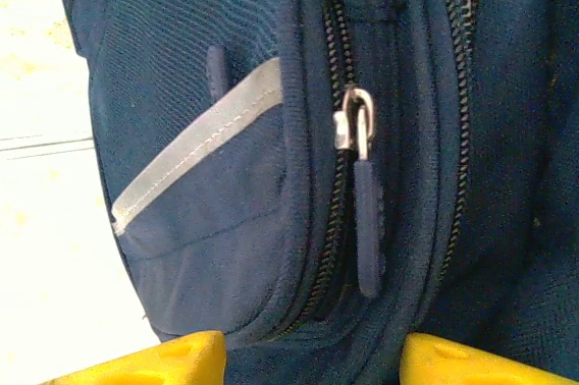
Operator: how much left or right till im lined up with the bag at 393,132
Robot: About 1.6 cm to the right, I think.
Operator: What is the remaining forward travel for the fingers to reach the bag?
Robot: I'd say 1.1 cm.
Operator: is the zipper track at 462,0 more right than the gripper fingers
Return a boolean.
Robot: True
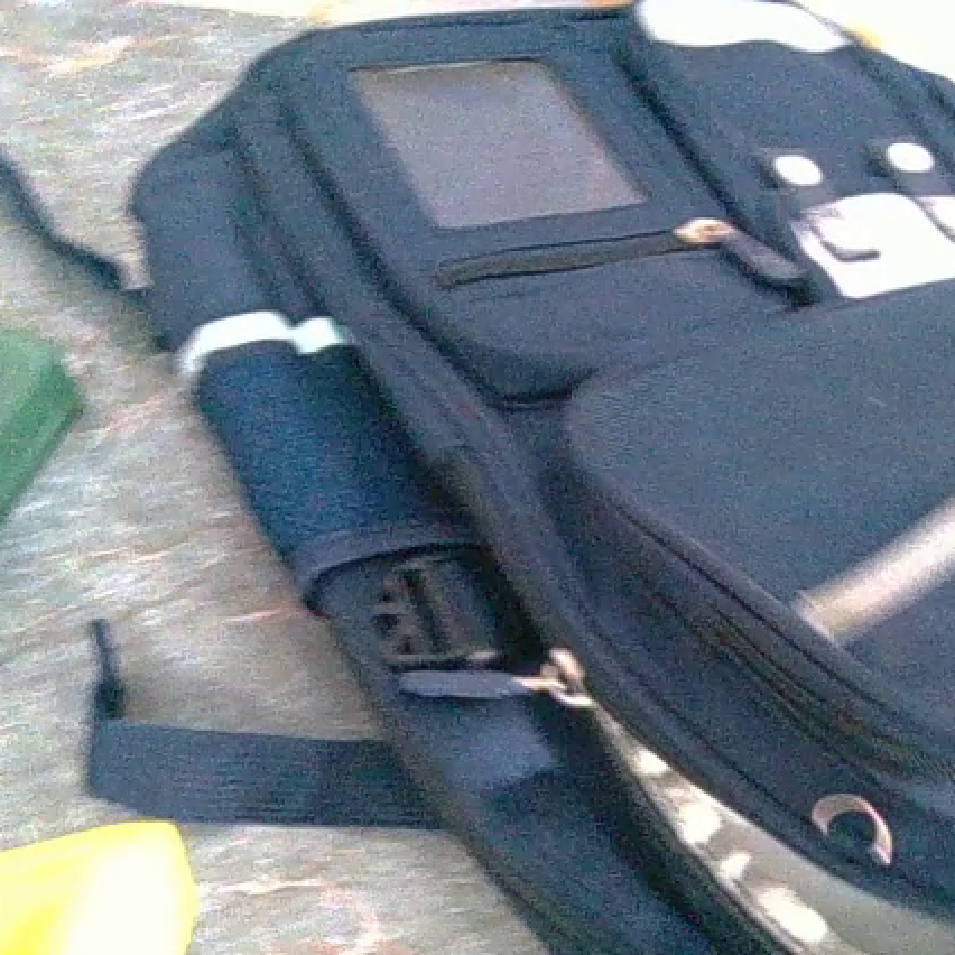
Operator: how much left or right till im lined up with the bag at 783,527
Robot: About 3.8 cm to the right, I think.
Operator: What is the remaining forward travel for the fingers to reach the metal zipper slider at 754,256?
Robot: I'd say 23.1 cm.
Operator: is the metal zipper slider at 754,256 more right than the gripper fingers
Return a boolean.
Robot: True
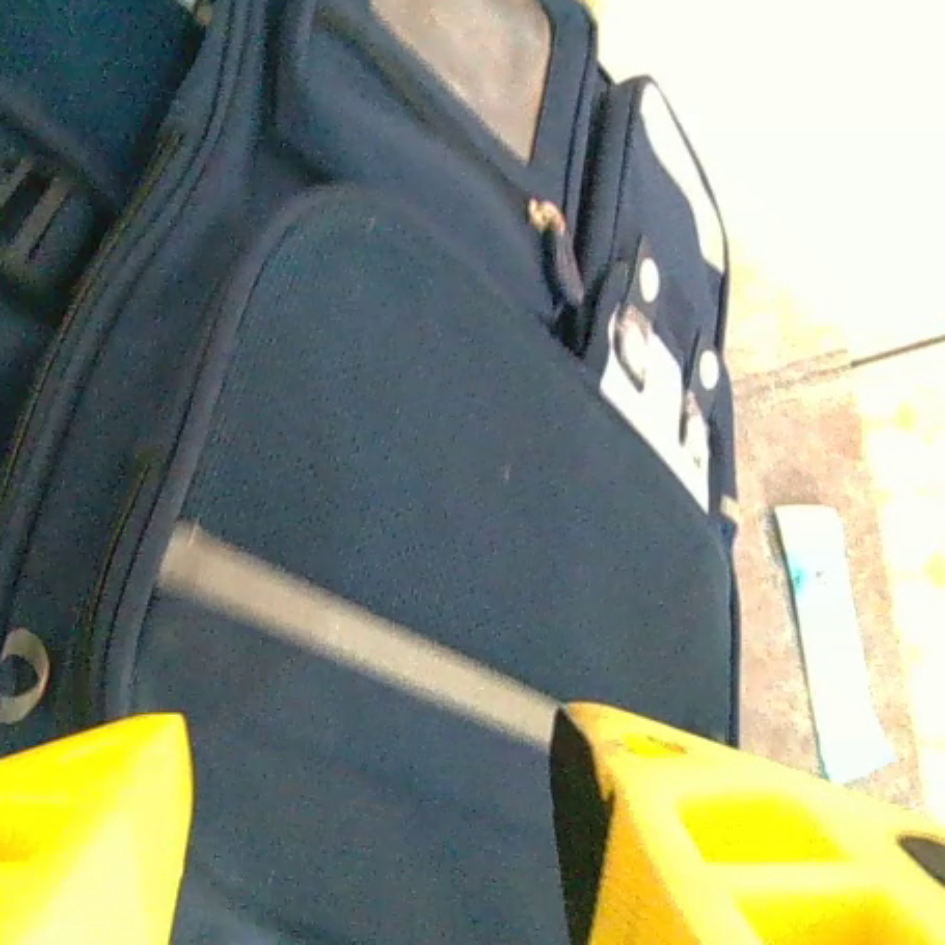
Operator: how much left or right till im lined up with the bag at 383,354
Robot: About 0.3 cm to the right, I think.
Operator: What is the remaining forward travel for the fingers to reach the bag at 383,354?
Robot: I'd say 11.4 cm.
